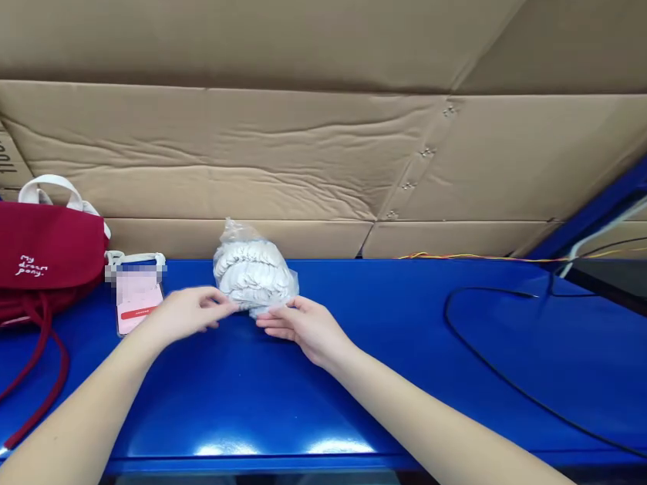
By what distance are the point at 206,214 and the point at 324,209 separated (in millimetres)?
237

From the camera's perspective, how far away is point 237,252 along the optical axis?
1.250 ft

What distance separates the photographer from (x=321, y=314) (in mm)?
338

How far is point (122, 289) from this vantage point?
335 millimetres

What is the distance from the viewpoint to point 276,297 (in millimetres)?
360

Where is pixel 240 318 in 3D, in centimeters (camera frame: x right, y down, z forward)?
(-12.1, 15.6, 35.7)

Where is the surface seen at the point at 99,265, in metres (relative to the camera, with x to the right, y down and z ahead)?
(-0.335, 0.050, 0.287)

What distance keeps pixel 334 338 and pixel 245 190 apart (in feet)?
1.116

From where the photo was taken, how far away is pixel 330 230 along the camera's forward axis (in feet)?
1.871

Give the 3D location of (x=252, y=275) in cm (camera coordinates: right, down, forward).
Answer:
(-10.0, 6.5, 35.3)

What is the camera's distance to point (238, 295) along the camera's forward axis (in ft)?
1.137

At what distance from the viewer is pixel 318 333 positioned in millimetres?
304

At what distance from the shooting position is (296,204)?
0.498 m

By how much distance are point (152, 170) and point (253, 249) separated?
0.844ft

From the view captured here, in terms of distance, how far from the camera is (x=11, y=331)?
0.287 metres

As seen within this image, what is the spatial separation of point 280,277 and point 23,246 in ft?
1.243
